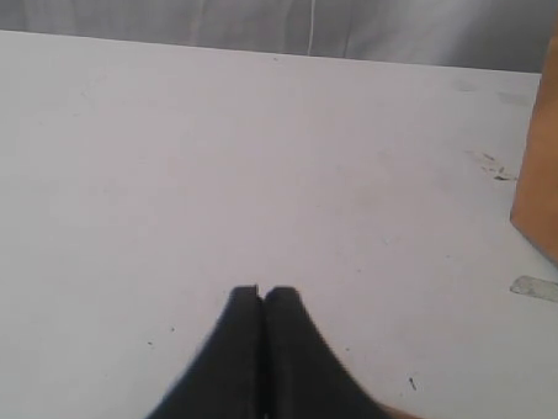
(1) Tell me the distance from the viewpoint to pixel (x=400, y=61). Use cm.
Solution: 82.2 centimetres.
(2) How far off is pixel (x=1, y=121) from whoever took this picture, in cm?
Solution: 51.5 centimetres.
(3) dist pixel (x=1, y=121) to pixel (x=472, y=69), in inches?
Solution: 21.2 inches.
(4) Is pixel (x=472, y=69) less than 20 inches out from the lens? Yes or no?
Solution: No.
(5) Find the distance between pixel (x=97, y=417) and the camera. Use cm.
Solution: 29.6 centimetres.
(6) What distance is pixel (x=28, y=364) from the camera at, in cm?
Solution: 31.5 centimetres.
